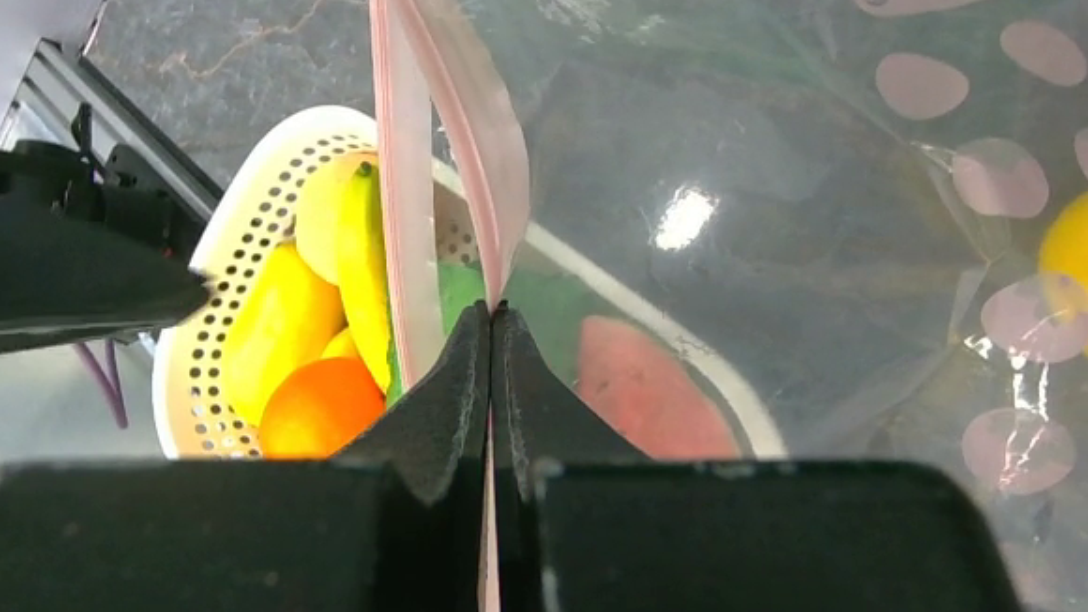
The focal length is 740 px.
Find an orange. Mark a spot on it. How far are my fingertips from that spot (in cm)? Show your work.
Where the fingertips would meet: at (493, 326), depth ~ 14.9 cm
Orange: at (329, 400), depth ~ 37.4 cm
Ahead = object depth - fingertip depth = 37.4 - 14.9 = 22.5 cm
Right of the fingertips ~ -8.7 cm
Down from the fingertips ~ 7.0 cm
Distance = sqrt(ahead**2 + right**2 + down**2) = sqrt(22.5**2 + (-8.7)**2 + 7.0**2) = 25.1 cm
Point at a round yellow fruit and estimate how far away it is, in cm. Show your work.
Pixel: (316, 226)
Edge pixels: (310, 265), (343, 155)
Size in the image = sqrt((343 - 310)**2 + (265 - 155)**2) = 115 px
True size ~ 6.6 cm
Depth = focal length * true size / size in the image = 740 * 6.6 / 115 = 42.5 cm
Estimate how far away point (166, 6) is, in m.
0.654
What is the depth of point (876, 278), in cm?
33.9
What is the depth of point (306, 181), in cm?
43.3
